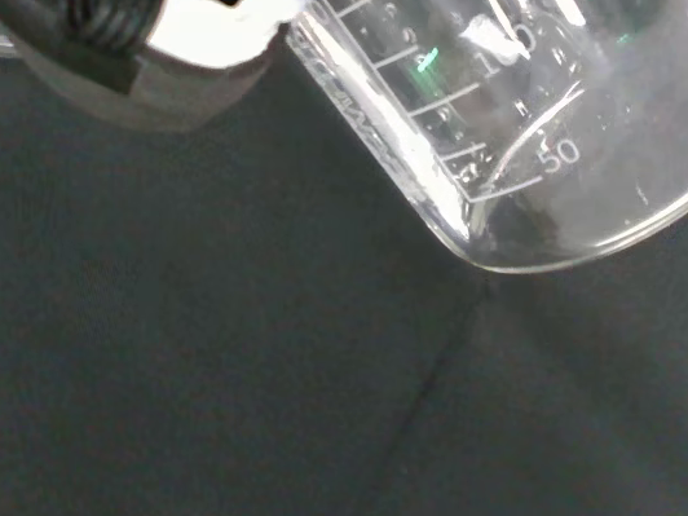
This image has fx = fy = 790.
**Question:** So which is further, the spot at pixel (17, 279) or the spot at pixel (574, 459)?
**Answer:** spot at pixel (574, 459)

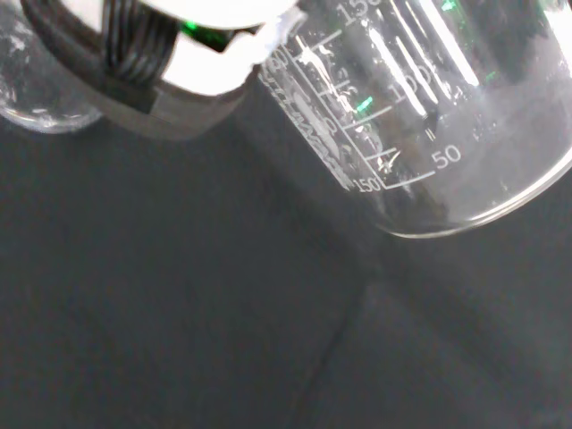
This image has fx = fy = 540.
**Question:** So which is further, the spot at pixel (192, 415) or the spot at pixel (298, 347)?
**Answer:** spot at pixel (298, 347)

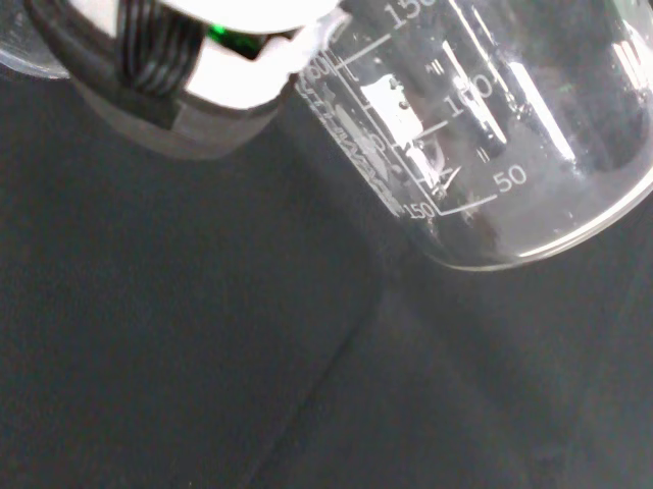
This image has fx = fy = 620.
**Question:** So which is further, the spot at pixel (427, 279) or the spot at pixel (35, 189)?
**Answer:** spot at pixel (427, 279)

